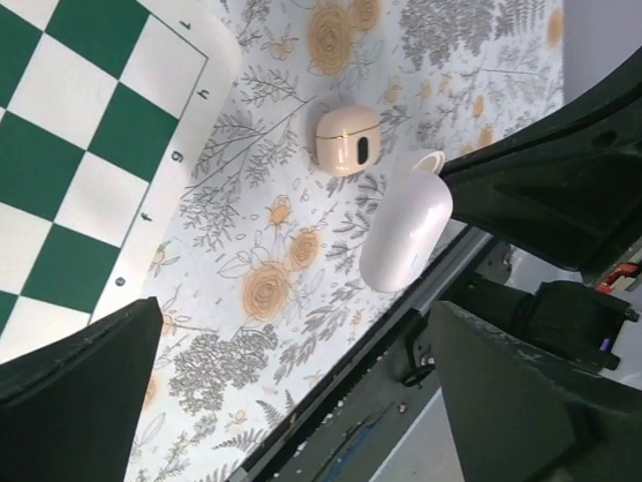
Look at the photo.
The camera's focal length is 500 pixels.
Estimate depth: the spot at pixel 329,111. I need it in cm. 34.2 centimeters
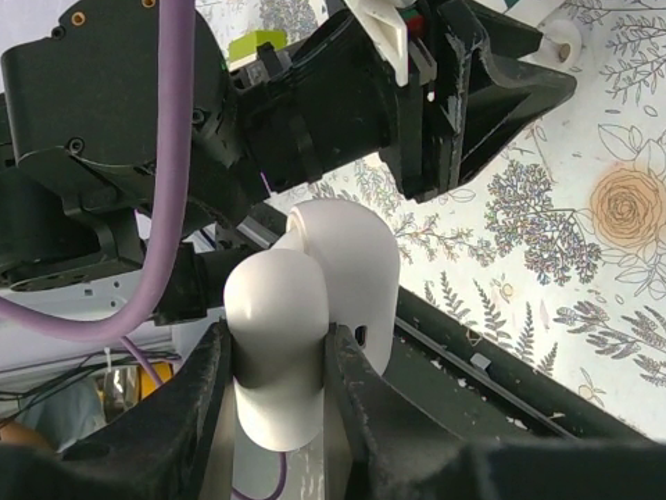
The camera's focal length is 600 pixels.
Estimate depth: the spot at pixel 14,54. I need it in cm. 17.5 centimeters
